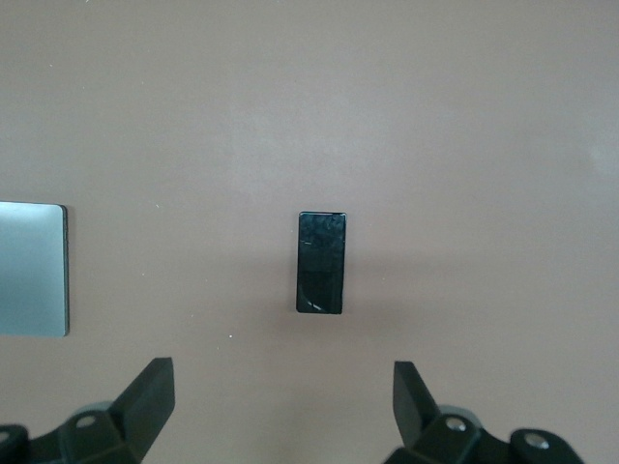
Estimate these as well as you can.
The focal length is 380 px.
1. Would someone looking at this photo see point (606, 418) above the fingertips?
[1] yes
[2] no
[2]
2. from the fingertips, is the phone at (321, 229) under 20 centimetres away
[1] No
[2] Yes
[1]
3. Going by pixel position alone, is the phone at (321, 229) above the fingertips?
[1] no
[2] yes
[2]
